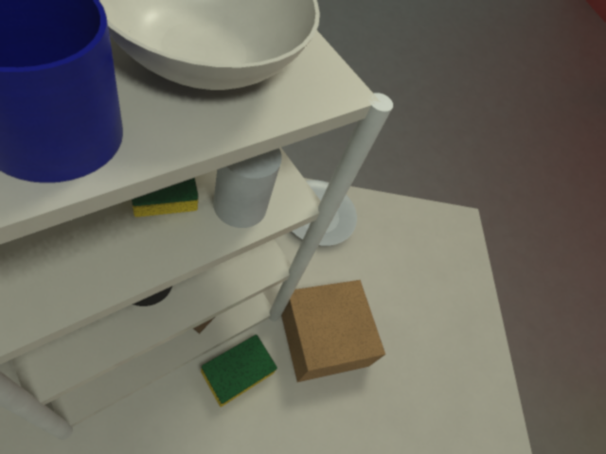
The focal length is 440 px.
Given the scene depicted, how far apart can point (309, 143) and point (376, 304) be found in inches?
50.64

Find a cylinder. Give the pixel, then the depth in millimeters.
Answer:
[246, 189], 409 millimeters

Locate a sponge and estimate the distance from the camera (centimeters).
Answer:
[238,370], 69.1 centimeters

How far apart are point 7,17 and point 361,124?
0.258 metres

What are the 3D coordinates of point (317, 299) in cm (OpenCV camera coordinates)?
(2.4, 12.1, 73.7)

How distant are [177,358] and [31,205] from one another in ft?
1.633

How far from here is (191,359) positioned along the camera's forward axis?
0.707 m

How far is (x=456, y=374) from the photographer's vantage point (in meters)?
0.809

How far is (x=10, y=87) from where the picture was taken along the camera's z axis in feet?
0.659

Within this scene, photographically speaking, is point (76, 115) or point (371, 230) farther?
point (371, 230)

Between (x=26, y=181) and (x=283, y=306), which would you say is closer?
(x=26, y=181)

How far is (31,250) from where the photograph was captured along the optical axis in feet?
1.319

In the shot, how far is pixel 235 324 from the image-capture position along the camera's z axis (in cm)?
74.5

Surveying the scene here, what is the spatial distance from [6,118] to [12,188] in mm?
53

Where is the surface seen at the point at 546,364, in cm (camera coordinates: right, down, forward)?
(93.3, 52.7, 169.4)

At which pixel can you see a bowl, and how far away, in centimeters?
(213, 37), 35.8 centimeters

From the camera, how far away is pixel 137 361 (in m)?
0.679

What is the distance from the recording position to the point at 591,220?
2.185 metres

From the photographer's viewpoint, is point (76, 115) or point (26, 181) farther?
point (26, 181)

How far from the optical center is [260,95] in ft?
1.120

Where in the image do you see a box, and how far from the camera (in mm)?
(330, 330), 713 mm
